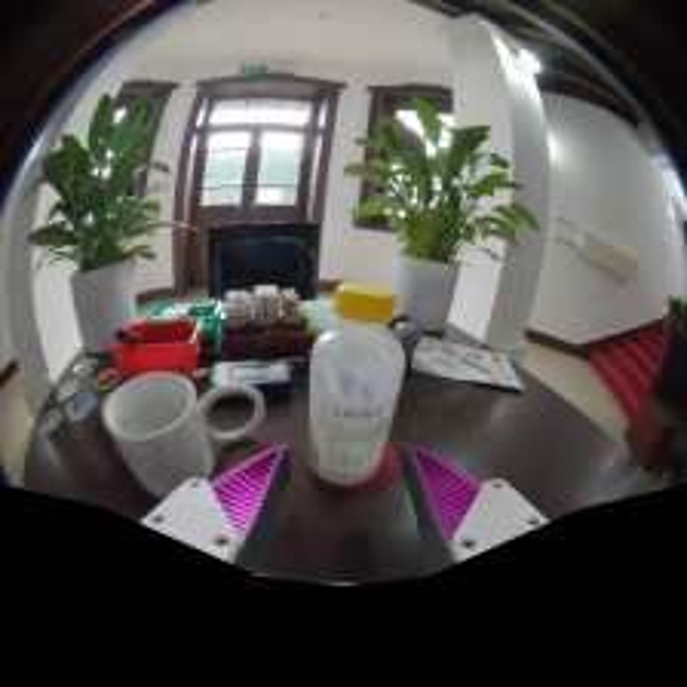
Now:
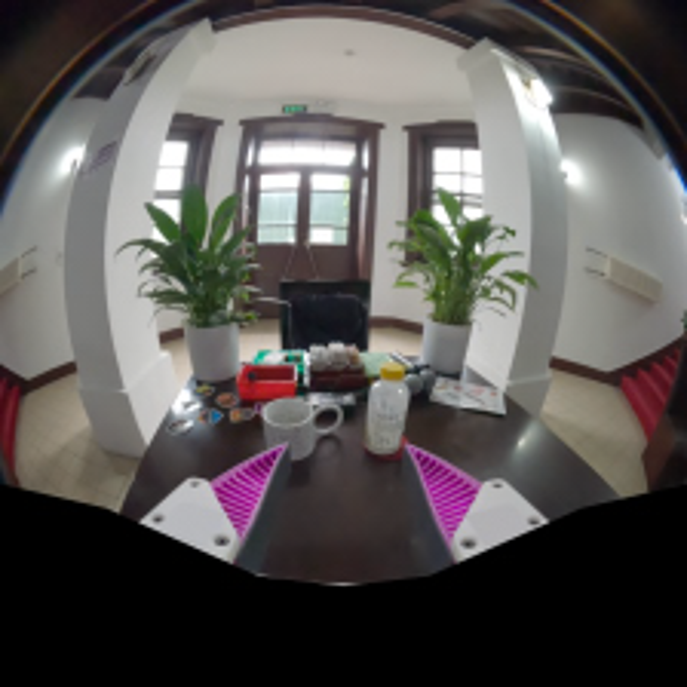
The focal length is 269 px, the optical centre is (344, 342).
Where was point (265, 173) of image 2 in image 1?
[215, 133]
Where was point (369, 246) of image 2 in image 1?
[320, 206]
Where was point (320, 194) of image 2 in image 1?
[271, 154]
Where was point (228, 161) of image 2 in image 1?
[178, 121]
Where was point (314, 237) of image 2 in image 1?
[261, 197]
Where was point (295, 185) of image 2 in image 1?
[246, 145]
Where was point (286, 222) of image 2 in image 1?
[233, 182]
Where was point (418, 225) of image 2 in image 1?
[388, 133]
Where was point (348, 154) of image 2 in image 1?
[303, 114]
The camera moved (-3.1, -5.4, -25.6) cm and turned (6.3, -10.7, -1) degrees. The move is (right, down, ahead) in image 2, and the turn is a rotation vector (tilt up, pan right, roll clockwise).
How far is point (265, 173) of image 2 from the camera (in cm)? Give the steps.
Match in image 1: (215, 133)
Lens distortion: too large to triangulate
Depth by eye ≈ 306.7 cm
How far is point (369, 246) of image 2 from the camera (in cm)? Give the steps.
Match in image 1: (320, 206)
Lens distortion: too large to triangulate
Depth by eye ≈ 330.3 cm
